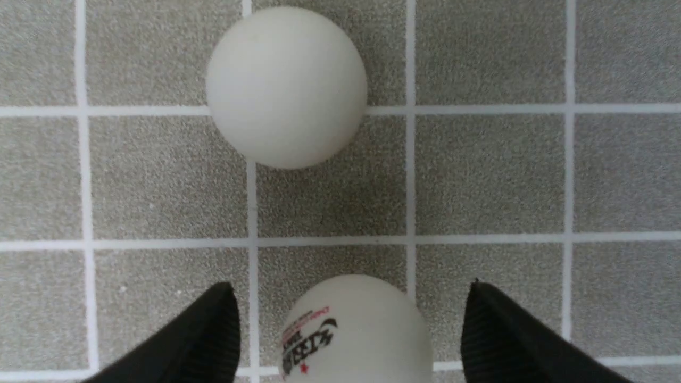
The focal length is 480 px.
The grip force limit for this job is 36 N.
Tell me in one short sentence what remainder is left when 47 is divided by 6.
Dividing 47 by 6 leaves a remainder of 5.
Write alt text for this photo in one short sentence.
Two white balls rest on a grey surface with white grid lines, one of them near the dark gripper fingers.
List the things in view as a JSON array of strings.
["plain white ball", "white ball with printed markings", "grey surface with white grid lines", "two dark gripper fingers"]
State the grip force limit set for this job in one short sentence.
The grip force limit is 36 N.
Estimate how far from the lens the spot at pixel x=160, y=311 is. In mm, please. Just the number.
142
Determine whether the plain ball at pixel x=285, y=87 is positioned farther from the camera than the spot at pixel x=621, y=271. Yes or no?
No.
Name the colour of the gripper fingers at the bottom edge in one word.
Black
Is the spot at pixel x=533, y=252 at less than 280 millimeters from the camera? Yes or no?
Yes.
